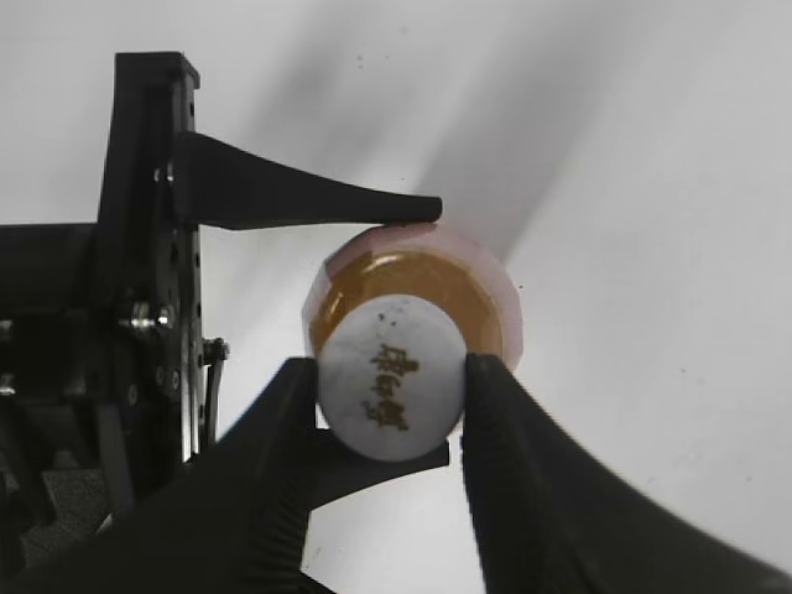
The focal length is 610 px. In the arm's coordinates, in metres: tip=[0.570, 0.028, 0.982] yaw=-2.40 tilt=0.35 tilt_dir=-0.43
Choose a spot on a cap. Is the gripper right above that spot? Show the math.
Cap: pixel (392, 378)
Where the gripper would land: (393, 401)
Gap right in the image ≈ 0.000 m
Gap up in the image ≈ 0.006 m
Image right, in the arm's axes = (cos(yaw), sin(yaw)) = (cos(-2.40), sin(-2.40)) = (-0.737, -0.675)
Image up, in the arm's axes = (-sin(yaw), cos(yaw)) = (0.675, -0.737)
Move = gap right × image right + gap up × image up = 0.000 × (-0.737, -0.675) + 0.006 × (0.675, -0.737) = (0.004, -0.004) m
Goal = tip + move = (0.570, 0.028) + (0.004, -0.004) = (0.574, 0.024) m
Length of the move = √(0.004² + (-0.004)²) = 0.006 m
Lined up (within 0.02 m)? 0.006 < 0.02, so yes
